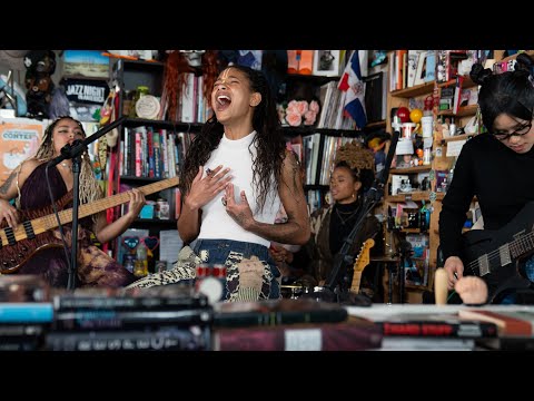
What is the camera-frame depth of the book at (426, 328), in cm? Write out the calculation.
Edges: (378, 326), (497, 330)
Physical size parallel to the image plane ~ 20.6 cm
Size in the image = sqrt((497 - 378)**2 + (330 - 326)**2) = 119 px
Focal length ~ 710 px
Depth = focal length * physical size / size in the image = 710 * 20.6 / 119 = 122.9 cm
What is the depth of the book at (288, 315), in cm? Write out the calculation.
Edges: (212, 315), (346, 309)
Physical size parallel to the image plane ~ 22.9 cm
Size in the image = sqrt((346 - 212)**2 + (315 - 309)**2) = 134 px
Depth = focal length * physical size / size in the image = 710 * 22.9 / 134 = 121.3 cm
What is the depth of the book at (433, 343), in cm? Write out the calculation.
Edges: (381, 344), (474, 344)
Physical size parallel to the image plane ~ 16.0 cm
Size in the image = 474 - 381 = 93 px
Depth = focal length * physical size / size in the image = 710 * 16.0 / 93 = 122.2 cm
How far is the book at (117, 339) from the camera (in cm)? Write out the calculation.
Edges: (45, 341), (211, 338)
Physical size parallel to the image plane ~ 26.2 cm
Size in the image = sqrt((211 - 45)**2 + (341 - 338)**2) = 166 px
Depth = focal length * physical size / size in the image = 710 * 26.2 / 166 = 112.1 cm
